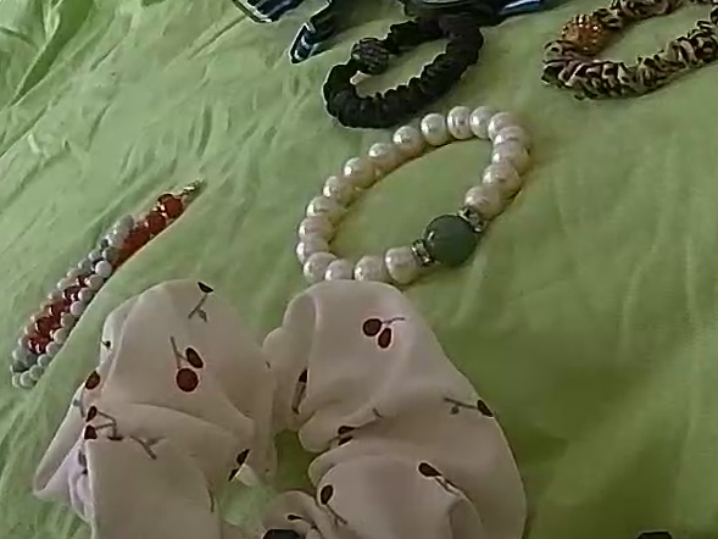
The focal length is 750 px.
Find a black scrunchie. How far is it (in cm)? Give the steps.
Position in the image: (388, 109)
Opposite edges: (326, 108), (482, 34)
Apparent span = √((482 − 326)² + (108 − 34)²) = 173 px
True span ≈ 5.7 cm
Distance = focal length × true span ÷ apparent span = 750 × 5.7 ÷ 173 = 24.7 cm
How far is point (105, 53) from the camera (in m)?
0.457
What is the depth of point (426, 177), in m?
0.201
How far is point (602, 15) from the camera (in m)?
0.210
